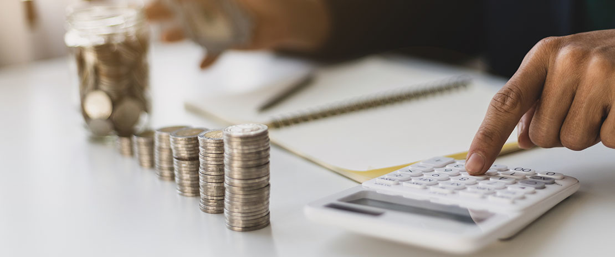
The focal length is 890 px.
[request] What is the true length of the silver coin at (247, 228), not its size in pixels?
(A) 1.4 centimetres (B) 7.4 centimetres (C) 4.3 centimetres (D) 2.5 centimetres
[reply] D
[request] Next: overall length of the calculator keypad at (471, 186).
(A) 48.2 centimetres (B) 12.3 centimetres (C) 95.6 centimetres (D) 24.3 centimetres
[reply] B
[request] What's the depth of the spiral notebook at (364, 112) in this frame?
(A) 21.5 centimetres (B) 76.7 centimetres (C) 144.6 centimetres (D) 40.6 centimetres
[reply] B
